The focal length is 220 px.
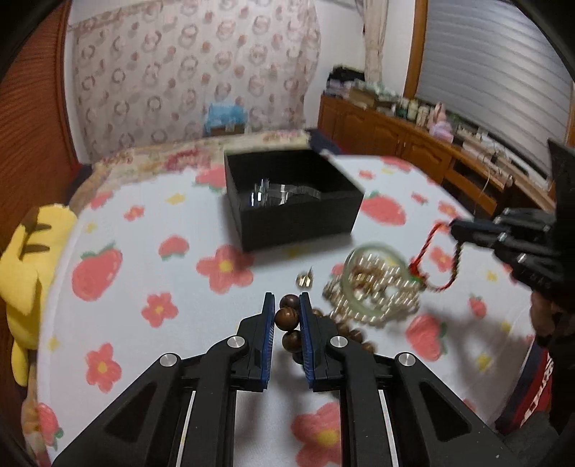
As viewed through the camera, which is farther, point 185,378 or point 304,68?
point 304,68

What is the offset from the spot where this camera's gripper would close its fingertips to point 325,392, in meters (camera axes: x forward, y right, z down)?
(0.000, 0.027, 0.071)

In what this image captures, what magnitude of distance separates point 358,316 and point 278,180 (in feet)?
0.691

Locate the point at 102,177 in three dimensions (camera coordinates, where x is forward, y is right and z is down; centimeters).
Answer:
(75.9, -90.4, -32.7)

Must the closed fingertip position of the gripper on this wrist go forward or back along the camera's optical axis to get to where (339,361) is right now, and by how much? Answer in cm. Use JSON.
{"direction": "back", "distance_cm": 6.0}

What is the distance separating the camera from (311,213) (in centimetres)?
20.7

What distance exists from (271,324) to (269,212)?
114mm

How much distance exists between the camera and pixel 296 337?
4.47 inches

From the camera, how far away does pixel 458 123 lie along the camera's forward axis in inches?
41.76

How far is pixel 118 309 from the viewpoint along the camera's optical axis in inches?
6.09

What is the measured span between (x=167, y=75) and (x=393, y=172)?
6.443 ft

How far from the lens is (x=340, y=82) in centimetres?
166.8

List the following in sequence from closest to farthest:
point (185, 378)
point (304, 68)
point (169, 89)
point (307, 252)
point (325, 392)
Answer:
point (185, 378) → point (325, 392) → point (307, 252) → point (169, 89) → point (304, 68)

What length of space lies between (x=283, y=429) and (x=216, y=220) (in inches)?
8.80

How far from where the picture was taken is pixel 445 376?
0.132m

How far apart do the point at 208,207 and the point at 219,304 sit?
5.50 inches

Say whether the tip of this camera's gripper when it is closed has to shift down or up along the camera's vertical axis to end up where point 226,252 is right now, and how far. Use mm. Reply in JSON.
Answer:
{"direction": "up", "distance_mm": 27}

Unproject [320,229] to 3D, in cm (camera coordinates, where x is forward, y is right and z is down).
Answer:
(22.9, 3.5, -1.6)

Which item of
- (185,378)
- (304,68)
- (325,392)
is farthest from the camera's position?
(304,68)

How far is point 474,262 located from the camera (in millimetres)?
237

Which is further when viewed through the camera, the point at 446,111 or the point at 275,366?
the point at 446,111

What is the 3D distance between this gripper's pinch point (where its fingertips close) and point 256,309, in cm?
5.6

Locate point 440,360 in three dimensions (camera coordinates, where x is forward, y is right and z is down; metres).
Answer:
(0.144, 0.139, 0.105)

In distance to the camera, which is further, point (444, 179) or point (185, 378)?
point (444, 179)

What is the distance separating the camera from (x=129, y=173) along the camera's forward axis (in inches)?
33.69

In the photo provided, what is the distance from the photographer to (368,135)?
5.007 feet

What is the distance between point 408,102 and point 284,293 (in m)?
1.991
